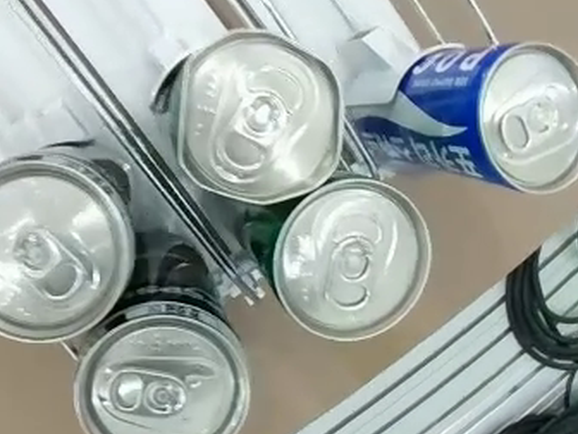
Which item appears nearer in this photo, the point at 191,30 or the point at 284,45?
the point at 284,45

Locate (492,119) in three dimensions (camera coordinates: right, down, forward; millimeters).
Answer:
(68, -33, 199)

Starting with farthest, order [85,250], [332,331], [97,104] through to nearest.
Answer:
1. [97,104]
2. [332,331]
3. [85,250]

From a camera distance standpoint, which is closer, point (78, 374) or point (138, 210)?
point (78, 374)

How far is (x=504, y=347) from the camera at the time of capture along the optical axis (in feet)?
1.811

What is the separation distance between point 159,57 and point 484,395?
435 millimetres

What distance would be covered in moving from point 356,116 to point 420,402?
1.078 feet

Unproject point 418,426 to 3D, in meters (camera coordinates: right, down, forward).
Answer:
(0.124, 0.188, 0.546)

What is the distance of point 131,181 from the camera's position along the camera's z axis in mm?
299

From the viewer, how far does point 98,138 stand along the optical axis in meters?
0.295

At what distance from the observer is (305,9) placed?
1.015 feet

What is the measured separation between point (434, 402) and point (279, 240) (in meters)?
0.417

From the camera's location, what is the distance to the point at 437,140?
22.8cm

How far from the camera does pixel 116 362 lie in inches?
6.92

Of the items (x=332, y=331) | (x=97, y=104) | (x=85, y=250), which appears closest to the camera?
(x=85, y=250)

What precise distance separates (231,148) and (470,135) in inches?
3.21

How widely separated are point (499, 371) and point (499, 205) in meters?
0.254

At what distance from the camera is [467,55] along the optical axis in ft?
0.713

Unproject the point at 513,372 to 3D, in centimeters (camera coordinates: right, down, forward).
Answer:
(21.8, 14.1, 56.0)

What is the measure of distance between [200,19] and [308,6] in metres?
0.056

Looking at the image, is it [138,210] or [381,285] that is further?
[138,210]

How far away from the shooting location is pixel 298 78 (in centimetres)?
18.0

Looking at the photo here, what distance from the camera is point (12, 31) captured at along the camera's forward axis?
0.279m
